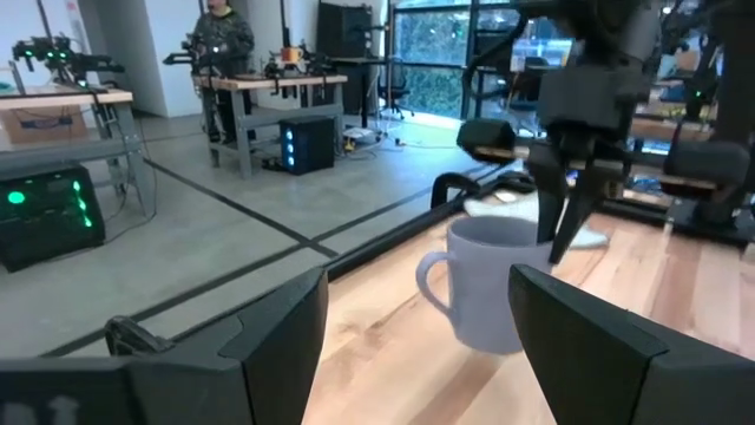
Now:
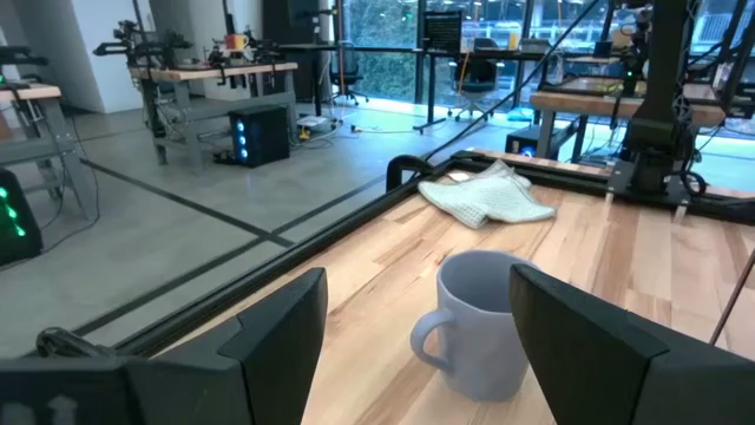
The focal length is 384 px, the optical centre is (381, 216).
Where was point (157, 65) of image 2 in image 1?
[217, 74]
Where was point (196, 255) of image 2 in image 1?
[240, 256]
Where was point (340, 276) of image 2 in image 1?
[383, 290]
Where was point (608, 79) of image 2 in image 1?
[668, 103]
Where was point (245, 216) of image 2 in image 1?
[288, 222]
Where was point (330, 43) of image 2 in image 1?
[381, 57]
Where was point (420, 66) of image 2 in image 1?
[468, 83]
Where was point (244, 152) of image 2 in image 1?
[291, 160]
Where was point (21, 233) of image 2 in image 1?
[88, 223]
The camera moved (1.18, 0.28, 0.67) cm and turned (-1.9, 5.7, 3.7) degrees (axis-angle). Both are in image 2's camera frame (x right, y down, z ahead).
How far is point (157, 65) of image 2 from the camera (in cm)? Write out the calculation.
In image 1: (217, 74)
Lens distortion: small
With the camera's turn undone = (217, 74) rotated by (1.9, -5.7, -3.7) degrees = (157, 65)
Shift in x = 157 - 157 = 0 px, too small to triangulate
Estimated depth ≈ 301.6 cm
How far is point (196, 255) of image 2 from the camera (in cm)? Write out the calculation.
In image 1: (240, 256)
Lens distortion: small
With the camera's turn undone = (240, 256) rotated by (1.9, -5.7, -3.7) degrees = (198, 255)
Shift in x = 198 - 196 = 2 px, too small to triangulate
Estimated depth ≈ 206.0 cm
